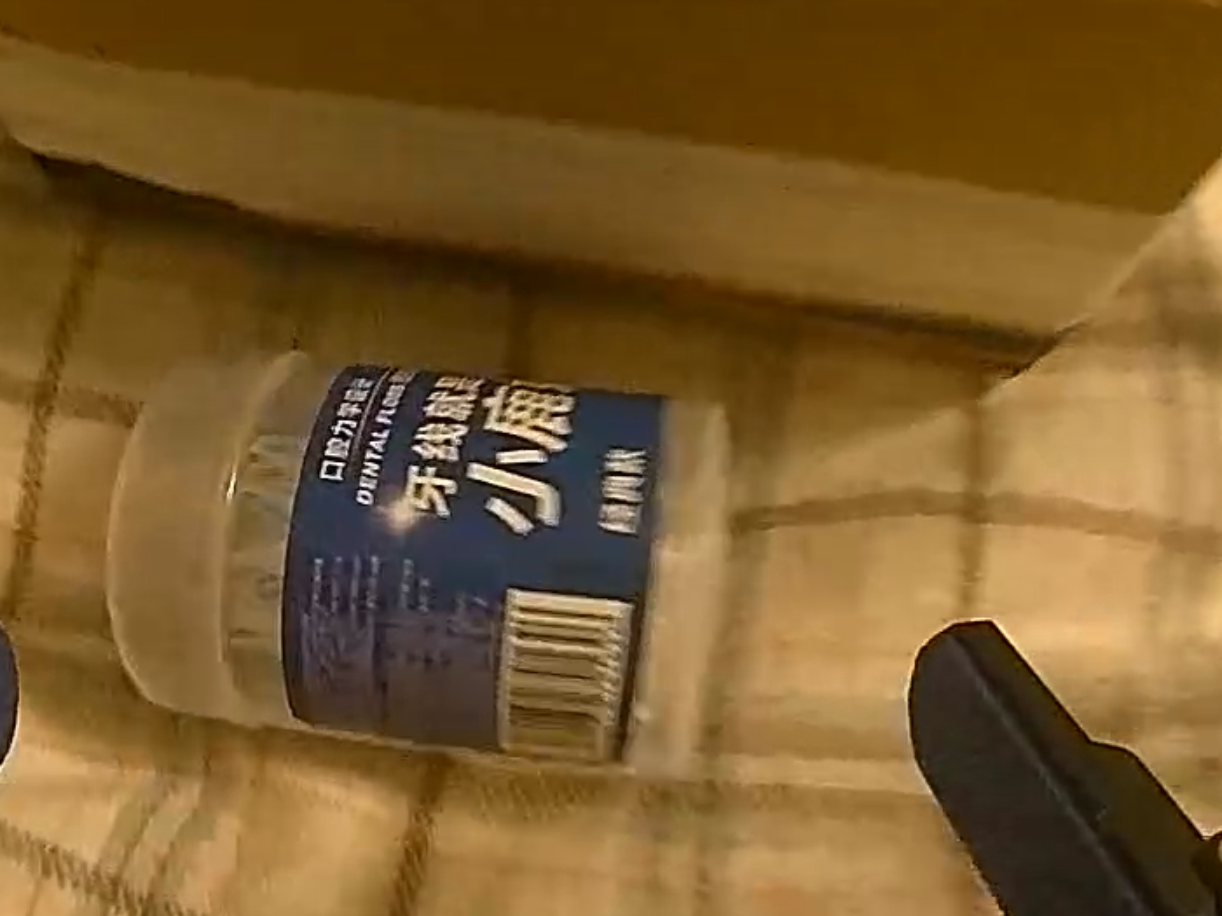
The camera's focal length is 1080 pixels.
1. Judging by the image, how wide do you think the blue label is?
4.8 cm, roughly.
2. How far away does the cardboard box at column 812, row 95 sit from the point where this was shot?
About 12.8 cm.
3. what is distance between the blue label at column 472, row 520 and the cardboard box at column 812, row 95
Roughly 7.0 cm in a straight line.
